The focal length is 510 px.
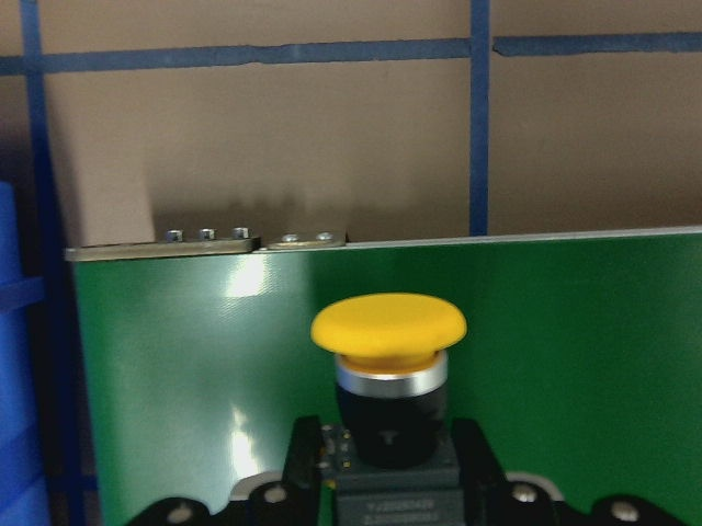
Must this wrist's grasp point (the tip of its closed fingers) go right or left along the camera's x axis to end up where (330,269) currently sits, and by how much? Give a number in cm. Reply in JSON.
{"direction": "left", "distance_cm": 2.2}

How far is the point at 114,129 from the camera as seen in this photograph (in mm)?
277

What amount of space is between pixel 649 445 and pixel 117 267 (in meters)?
0.247

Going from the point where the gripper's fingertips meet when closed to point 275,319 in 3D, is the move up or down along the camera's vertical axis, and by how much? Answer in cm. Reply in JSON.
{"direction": "up", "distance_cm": 3.4}

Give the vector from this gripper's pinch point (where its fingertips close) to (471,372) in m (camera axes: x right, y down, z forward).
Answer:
(0.039, -0.010, 0.065)

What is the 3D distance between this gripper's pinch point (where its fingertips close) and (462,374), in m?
0.075

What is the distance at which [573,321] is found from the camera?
0.727ft

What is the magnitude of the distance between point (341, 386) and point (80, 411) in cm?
22.8

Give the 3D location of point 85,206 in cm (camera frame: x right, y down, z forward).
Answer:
(-14.9, -3.3, 28.2)

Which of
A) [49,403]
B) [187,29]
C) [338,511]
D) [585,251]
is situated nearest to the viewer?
[338,511]

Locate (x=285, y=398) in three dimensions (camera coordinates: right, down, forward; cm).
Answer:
(-3.0, 5.9, 22.7)

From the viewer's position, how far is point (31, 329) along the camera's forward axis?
0.291 meters

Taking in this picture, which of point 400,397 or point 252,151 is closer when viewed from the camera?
point 400,397

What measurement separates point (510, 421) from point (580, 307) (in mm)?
59

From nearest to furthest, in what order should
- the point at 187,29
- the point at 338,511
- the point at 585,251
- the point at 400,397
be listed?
the point at 338,511
the point at 400,397
the point at 585,251
the point at 187,29

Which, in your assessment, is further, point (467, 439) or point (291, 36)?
point (291, 36)

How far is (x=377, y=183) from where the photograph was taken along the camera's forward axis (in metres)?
0.280

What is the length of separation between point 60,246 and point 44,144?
0.185 ft

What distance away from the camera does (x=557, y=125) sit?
27.6 centimetres

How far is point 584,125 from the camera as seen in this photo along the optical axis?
0.276 meters

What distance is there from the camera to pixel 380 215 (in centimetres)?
28.2

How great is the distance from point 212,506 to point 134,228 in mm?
152

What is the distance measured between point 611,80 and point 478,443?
8.94 inches

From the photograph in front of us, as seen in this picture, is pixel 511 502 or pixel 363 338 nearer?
pixel 511 502

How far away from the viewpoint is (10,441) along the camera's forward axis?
0.885ft

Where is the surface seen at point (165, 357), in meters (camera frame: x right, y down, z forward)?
(-0.083, 0.041, 0.224)

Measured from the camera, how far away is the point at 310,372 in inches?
8.87
